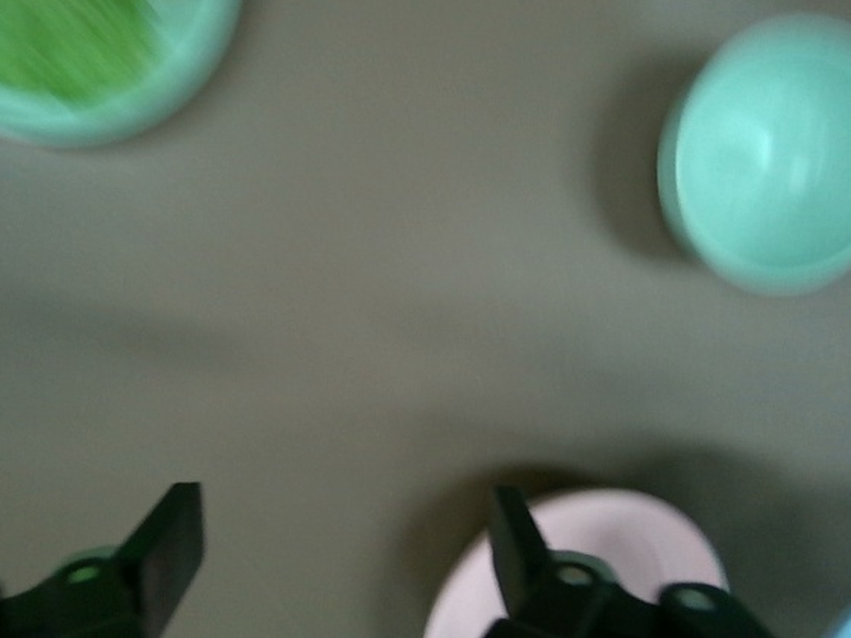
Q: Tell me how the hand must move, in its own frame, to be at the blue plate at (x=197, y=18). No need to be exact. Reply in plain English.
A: Roughly 4 inches left, 8 inches up and 7 inches forward.
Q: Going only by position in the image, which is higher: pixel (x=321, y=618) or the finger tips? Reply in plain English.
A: The finger tips are higher in the image.
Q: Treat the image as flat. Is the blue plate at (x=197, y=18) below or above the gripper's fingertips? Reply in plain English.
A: In the image, the blue plate at (x=197, y=18) is above the gripper's fingertips.
